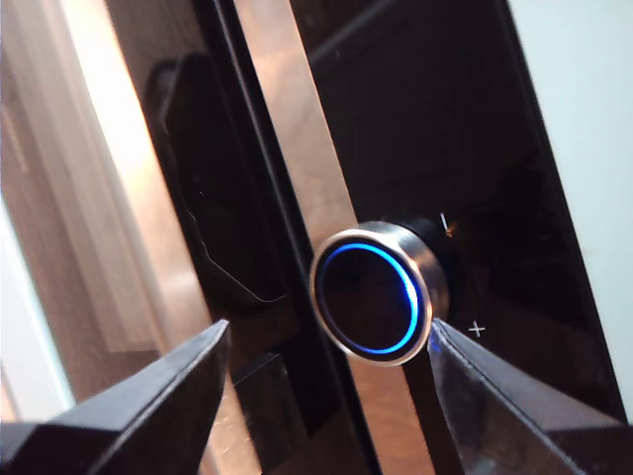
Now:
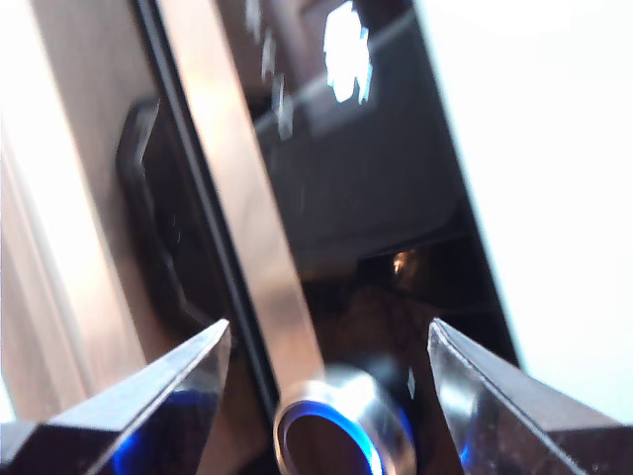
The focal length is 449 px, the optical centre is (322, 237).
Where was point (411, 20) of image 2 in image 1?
out of view
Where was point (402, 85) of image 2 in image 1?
out of view
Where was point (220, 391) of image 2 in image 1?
on the gripper
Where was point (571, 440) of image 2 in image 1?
on the gripper
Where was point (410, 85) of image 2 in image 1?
out of view
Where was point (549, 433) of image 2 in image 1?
on the gripper
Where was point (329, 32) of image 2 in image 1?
out of view
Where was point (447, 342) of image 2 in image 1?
on the gripper
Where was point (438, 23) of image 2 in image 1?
out of view
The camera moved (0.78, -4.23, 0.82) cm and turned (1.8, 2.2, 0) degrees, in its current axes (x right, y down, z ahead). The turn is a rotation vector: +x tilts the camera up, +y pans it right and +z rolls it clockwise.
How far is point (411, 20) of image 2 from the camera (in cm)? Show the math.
Match in image 1: out of view, so can't triangulate
Depth ~ 13.1 cm
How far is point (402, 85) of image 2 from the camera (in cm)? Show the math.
Match in image 1: out of view, so can't triangulate
Depth ~ 13.8 cm
